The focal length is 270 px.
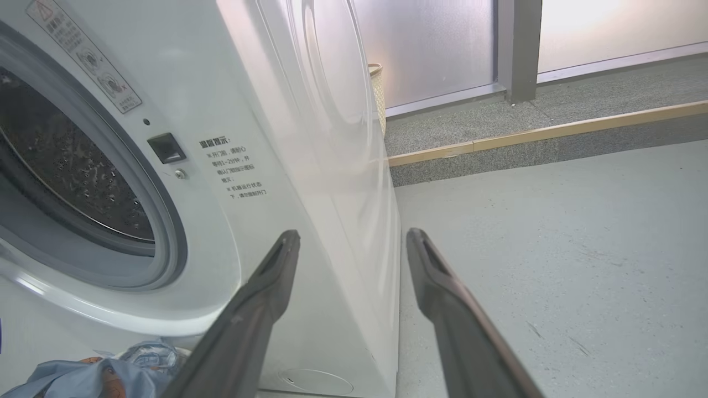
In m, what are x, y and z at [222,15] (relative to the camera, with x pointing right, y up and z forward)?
(-0.062, 0.086, 0.128)

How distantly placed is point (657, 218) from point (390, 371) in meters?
0.619

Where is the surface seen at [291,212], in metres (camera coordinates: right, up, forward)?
(-0.042, -0.011, 0.192)

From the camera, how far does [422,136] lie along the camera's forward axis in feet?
2.833

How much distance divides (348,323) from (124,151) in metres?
0.241

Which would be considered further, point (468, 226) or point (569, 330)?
point (468, 226)

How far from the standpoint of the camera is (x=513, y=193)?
0.706 meters

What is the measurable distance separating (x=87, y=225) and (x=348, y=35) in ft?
1.534

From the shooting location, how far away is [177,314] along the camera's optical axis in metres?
0.357

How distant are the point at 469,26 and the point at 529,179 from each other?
0.525 meters

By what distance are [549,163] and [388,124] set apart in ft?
1.698

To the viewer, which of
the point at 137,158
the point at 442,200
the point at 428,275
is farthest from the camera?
the point at 442,200

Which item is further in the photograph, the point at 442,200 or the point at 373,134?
the point at 442,200

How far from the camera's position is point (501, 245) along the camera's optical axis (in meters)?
0.589

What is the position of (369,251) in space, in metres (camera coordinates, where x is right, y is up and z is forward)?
(0.022, -0.071, 0.351)

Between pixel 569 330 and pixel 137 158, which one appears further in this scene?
pixel 569 330

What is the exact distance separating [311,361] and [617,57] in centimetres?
122.5

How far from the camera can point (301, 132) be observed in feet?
0.647

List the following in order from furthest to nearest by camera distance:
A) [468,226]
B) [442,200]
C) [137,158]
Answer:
[442,200] > [468,226] > [137,158]

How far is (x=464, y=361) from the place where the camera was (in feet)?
0.209

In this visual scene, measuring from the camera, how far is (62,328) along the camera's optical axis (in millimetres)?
429

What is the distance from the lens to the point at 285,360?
0.349 metres

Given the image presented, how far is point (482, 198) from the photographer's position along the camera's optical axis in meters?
0.719
